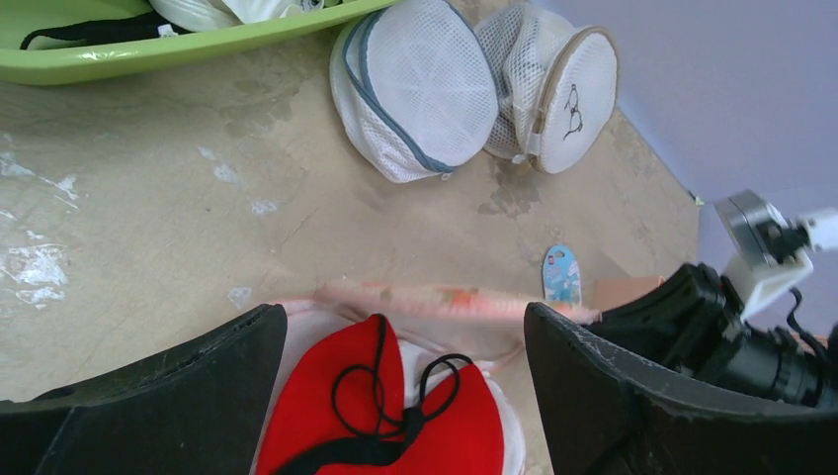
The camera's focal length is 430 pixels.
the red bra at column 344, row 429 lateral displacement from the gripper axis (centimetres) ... left: 5.1
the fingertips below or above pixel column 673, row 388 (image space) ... above
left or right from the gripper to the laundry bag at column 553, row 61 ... right
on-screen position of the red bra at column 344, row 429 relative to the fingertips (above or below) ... below
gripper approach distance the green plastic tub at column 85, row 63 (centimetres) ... 11.8
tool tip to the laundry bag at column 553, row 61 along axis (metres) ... 0.317
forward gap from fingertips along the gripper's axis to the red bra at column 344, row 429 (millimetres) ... 22
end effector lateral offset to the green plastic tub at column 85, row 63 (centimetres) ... left: 15.6
